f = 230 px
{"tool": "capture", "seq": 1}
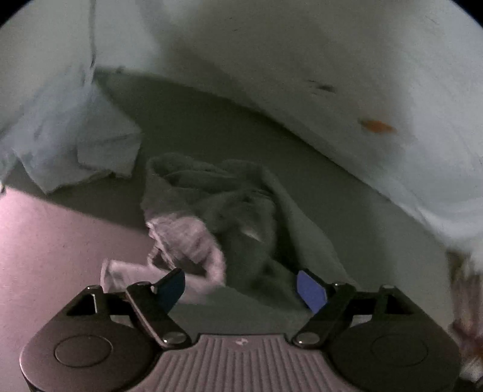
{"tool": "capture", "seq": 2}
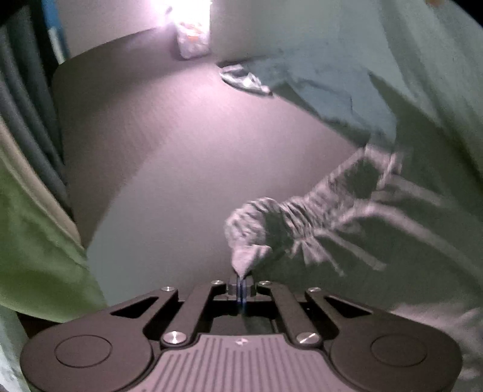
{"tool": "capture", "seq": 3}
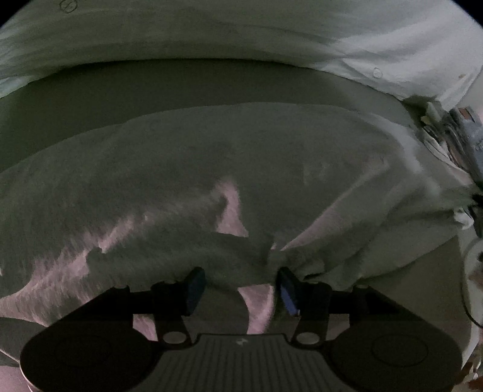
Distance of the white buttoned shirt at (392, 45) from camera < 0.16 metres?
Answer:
no
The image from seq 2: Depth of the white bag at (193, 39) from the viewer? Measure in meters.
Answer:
~0.377 metres
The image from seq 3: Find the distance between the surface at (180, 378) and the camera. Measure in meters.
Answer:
~0.041 metres
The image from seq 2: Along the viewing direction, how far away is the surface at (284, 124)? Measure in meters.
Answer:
~0.315 metres
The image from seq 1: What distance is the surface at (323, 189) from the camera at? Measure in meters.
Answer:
~0.469 metres
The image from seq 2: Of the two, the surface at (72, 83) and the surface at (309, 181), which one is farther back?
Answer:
the surface at (72, 83)
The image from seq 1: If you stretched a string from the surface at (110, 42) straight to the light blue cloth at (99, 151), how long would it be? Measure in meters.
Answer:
~0.331 metres
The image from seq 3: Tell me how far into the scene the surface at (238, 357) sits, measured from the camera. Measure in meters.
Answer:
~0.050 metres
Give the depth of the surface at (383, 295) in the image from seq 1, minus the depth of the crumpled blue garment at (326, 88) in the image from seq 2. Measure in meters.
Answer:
-0.282 metres
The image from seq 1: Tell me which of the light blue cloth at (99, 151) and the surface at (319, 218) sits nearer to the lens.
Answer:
the light blue cloth at (99, 151)
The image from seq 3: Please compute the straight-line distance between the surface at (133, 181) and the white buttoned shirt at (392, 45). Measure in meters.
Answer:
~0.537 metres
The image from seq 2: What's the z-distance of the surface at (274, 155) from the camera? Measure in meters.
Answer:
~0.286 metres
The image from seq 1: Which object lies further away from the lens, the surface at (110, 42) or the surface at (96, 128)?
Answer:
the surface at (110, 42)
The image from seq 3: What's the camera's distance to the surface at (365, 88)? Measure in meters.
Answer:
~0.430 metres
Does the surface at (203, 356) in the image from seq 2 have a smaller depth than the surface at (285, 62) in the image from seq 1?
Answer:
yes
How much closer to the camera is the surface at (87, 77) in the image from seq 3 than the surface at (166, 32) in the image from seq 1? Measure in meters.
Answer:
0.083 metres
